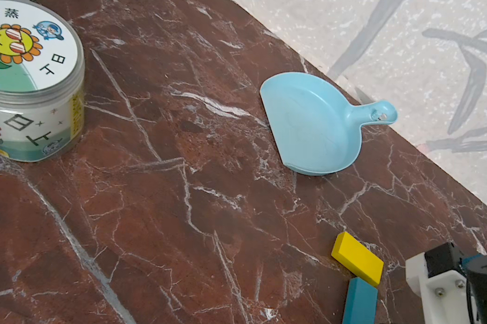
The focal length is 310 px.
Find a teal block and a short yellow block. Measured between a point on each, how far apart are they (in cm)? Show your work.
Teal block: at (360, 311), depth ≈ 33.3 cm
Short yellow block: at (353, 255), depth ≈ 36.1 cm
Difference across the image ≈ 5.0 cm
Depth difference = 36.1 − 33.3 = 2.8 cm
Distance = √(difference across the image² + depth difference²) = √(5.0² + 2.8²) = 5.7 cm
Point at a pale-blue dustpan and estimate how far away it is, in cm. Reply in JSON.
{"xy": [316, 123], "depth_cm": 44.3}
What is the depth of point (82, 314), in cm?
24.1
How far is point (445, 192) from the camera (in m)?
0.515
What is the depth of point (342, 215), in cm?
39.9
